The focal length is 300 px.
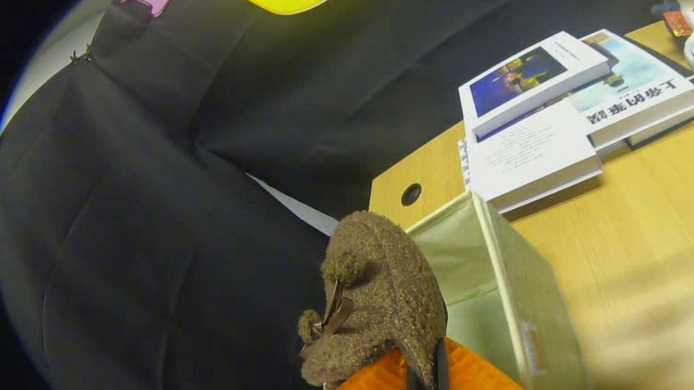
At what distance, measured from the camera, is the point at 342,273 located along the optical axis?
0.151m

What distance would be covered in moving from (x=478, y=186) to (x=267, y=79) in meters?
0.624

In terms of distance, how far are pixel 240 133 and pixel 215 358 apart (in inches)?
27.80

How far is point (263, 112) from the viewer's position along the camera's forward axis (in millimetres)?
799

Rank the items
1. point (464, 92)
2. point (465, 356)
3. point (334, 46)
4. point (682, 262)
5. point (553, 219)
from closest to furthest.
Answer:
point (465, 356), point (682, 262), point (553, 219), point (464, 92), point (334, 46)

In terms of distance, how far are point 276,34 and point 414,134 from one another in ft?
1.530

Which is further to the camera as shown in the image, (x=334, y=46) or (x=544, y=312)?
(x=334, y=46)

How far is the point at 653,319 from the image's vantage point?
143 mm

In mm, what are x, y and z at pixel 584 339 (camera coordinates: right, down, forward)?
(226, 164, 196)

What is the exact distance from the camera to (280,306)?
32.03 inches

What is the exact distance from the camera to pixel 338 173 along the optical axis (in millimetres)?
924

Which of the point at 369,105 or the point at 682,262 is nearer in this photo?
the point at 682,262

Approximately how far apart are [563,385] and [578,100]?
0.366 meters

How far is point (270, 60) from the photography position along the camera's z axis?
674 millimetres

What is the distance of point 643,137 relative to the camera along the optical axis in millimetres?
218

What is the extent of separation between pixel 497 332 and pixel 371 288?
0.234 metres

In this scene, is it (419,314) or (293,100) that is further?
(293,100)

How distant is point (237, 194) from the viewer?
0.918m

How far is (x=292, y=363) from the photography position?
2.377ft

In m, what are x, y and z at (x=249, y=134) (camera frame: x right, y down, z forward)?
(-0.301, -0.209, 0.864)

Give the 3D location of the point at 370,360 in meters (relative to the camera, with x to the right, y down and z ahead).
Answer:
(0.006, 0.083, 0.115)

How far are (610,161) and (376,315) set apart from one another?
35.4cm

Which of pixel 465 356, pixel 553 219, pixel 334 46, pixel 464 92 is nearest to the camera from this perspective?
pixel 465 356
